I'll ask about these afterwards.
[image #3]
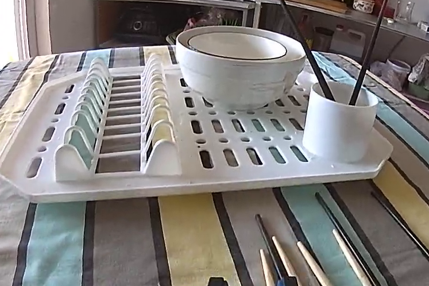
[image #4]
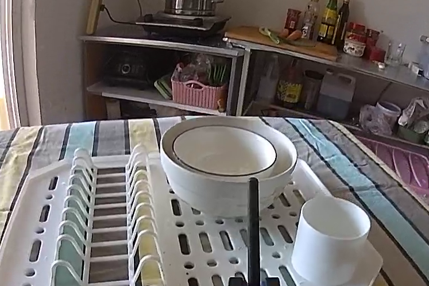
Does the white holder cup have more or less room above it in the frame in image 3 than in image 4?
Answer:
less
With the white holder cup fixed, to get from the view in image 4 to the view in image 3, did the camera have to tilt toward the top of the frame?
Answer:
no
